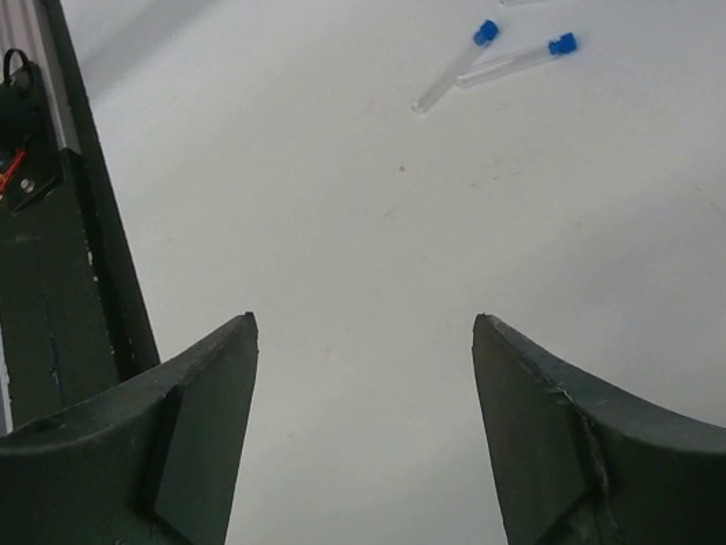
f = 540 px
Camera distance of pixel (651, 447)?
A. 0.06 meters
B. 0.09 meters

A

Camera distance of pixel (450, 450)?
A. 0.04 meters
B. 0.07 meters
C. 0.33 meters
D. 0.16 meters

C

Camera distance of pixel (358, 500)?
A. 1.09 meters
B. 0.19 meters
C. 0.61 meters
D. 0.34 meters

D

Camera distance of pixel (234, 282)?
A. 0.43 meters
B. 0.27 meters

A

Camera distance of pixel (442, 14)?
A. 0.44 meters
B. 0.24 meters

A

